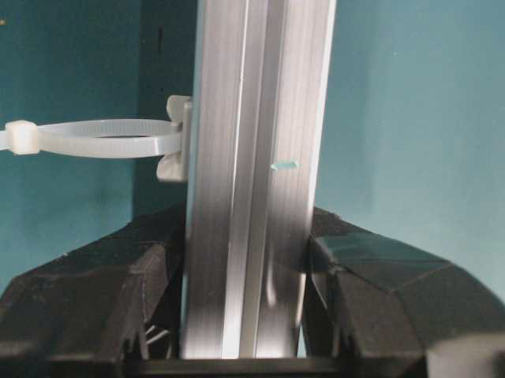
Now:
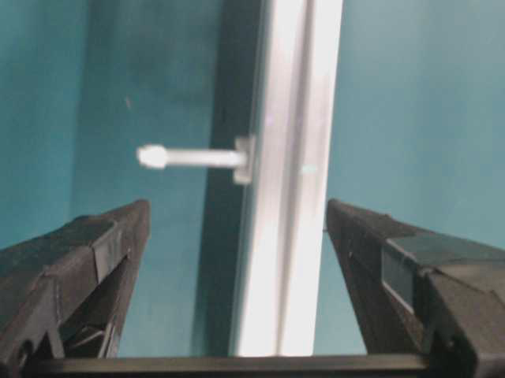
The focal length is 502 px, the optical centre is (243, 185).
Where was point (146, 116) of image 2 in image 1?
[30, 33]
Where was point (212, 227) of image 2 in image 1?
[152, 209]
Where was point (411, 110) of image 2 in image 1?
[475, 13]
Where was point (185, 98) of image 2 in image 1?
out of view
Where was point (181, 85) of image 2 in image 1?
out of view
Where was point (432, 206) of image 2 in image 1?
[491, 170]
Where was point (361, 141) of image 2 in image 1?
[388, 67]
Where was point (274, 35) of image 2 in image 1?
out of view
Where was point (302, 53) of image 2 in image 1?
out of view
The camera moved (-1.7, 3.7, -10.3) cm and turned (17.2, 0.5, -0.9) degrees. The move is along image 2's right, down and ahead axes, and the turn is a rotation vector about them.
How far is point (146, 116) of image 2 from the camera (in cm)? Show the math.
Same point in image 1: (30, 33)
Lens distortion: small
With the camera's turn undone = (30, 33) rotated by (-17.2, -0.5, 0.9) degrees = (35, 185)
Parallax in x = 35 - 146 = -111 px
Pixels from centre = 35 - 243 = -208 px
Depth = (focal length * move right - pixels from centre * move ahead) / parallax = (502 * (-1.7) - (-208) * (-10.3)) / (-111) = (-853.4 - 2142.4) / (-111) = -2995.8 / (-111) = 27.0 cm
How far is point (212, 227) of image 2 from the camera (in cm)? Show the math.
Same point in image 1: (152, 209)
Lens distortion: small
With the camera's turn undone = (152, 209) rotated by (-17.2, -0.5, 0.9) degrees = (140, 366)
Parallax in y = 366 - 227 = 139 px
Pixels from centre = 366 - 185 = 181 px
Depth = (focal length * move down - pixels from centre * move ahead) / parallax = (502 * 3.7 - 181 * (-10.3)) / 139 = (1857.4 - (-1864.3)) / 139 = 3721.7 / 139 = 26.8 cm
